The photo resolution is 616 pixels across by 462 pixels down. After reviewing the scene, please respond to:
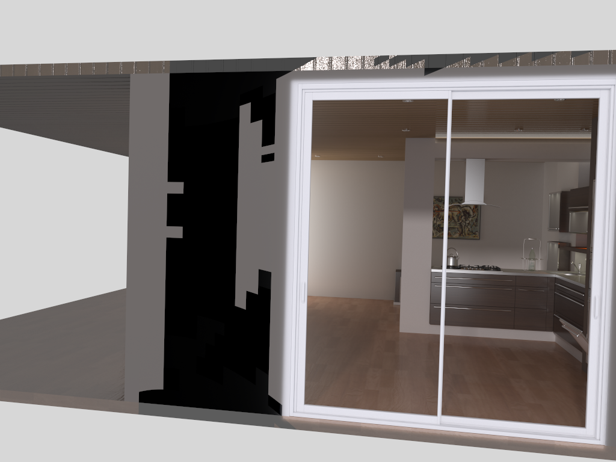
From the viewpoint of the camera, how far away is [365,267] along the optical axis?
10446mm

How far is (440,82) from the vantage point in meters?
3.95

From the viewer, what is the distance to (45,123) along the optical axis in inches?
276

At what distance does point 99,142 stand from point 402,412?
22.5 ft

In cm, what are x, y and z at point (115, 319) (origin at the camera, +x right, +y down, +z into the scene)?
(-282, 129, 780)

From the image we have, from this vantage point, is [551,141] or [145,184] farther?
[551,141]

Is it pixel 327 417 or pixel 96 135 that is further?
pixel 96 135

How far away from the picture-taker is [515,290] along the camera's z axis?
710 centimetres

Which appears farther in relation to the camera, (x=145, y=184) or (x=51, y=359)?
(x=51, y=359)

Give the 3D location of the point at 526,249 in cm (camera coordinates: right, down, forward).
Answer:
(406, 35, 993)

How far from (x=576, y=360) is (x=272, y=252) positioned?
4126mm

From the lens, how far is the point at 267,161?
4.18 m

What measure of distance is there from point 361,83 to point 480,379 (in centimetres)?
317

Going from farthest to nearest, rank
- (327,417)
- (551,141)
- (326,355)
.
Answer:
(551,141)
(326,355)
(327,417)

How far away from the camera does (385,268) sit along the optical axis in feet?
34.1

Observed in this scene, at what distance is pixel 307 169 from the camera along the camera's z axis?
13.6 ft

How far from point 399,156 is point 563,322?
203 inches

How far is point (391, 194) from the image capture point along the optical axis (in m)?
10.3

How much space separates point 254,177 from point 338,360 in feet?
8.58

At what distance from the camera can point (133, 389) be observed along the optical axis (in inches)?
174

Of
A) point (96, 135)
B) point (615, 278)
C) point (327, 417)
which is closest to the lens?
point (615, 278)

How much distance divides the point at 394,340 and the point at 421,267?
44.1 inches

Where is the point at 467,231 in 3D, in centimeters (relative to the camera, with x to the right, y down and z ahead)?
(301, 1, 1008)
